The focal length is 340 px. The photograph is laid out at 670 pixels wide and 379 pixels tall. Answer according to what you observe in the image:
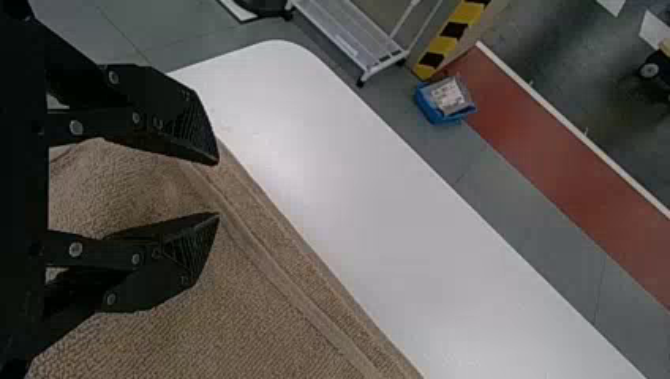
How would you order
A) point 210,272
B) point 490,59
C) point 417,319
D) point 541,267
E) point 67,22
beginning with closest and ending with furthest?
point 210,272 < point 417,319 < point 67,22 < point 541,267 < point 490,59

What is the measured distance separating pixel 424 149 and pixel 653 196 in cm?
187.4

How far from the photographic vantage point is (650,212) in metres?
2.16

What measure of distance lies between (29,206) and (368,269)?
186mm

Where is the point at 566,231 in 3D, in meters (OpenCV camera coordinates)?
(1.168, 0.219, 1.712)

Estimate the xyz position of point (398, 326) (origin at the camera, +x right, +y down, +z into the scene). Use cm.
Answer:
(4.2, 9.0, 22.2)

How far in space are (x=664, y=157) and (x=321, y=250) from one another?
3.65 metres

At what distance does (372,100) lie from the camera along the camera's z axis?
1647mm

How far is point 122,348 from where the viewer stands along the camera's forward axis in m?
0.16

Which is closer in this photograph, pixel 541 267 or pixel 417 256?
pixel 417 256

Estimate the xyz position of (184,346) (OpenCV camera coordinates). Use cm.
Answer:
(-7.4, 7.8, 16.7)

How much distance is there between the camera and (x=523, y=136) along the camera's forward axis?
6.683ft

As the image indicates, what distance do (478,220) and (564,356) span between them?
0.12m

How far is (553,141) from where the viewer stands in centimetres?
215.6

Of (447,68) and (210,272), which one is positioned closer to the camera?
(210,272)

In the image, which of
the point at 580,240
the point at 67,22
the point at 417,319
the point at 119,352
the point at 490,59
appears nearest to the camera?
the point at 119,352

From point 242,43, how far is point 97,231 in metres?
1.53

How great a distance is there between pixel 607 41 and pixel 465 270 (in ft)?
16.42

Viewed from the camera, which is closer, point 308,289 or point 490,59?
point 308,289

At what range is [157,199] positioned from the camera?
194mm

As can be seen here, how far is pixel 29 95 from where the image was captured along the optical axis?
0.09 meters

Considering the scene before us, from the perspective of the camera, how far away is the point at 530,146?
78.99 inches

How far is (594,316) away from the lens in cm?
147.7
